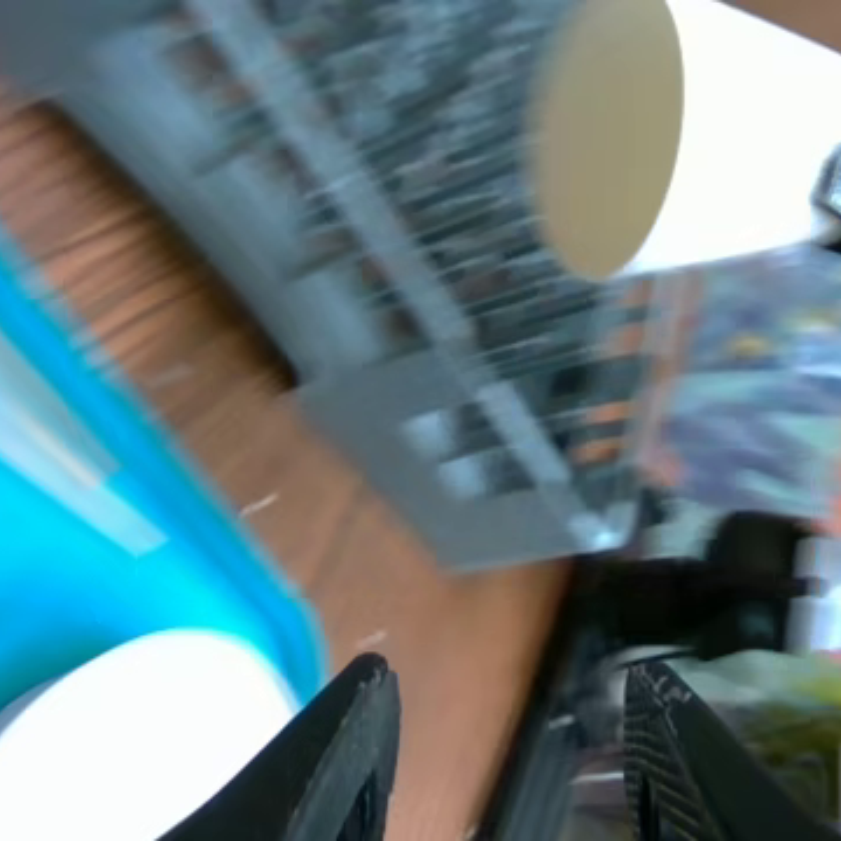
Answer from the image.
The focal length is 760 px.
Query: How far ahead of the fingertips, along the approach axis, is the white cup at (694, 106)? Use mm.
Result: 118
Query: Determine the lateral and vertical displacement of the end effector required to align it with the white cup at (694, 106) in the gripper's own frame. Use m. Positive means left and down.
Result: -0.042, -0.061
